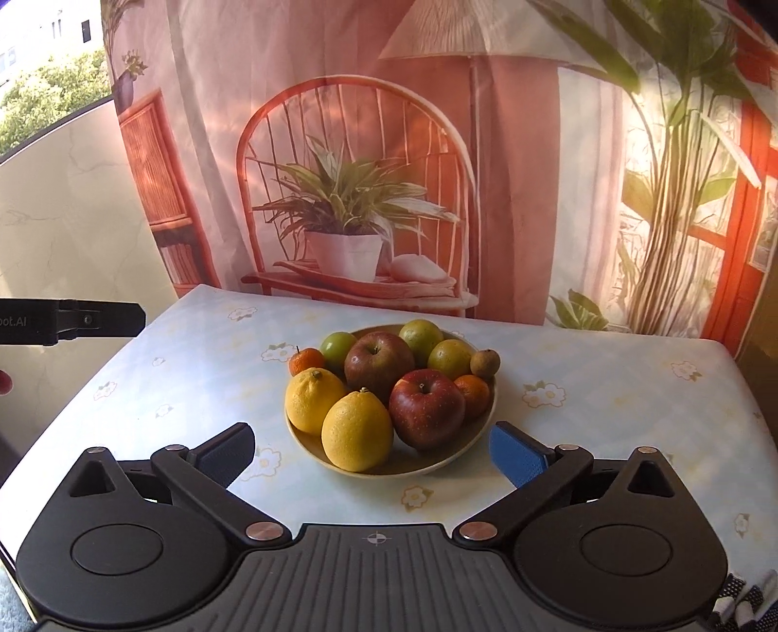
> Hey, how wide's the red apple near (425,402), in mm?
57 mm
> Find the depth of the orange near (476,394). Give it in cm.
30.0 cm
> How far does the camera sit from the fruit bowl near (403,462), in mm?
277 mm
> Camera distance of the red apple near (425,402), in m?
0.265 m
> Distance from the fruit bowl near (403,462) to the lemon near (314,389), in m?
0.092 m
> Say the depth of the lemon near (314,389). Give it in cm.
28.7 cm
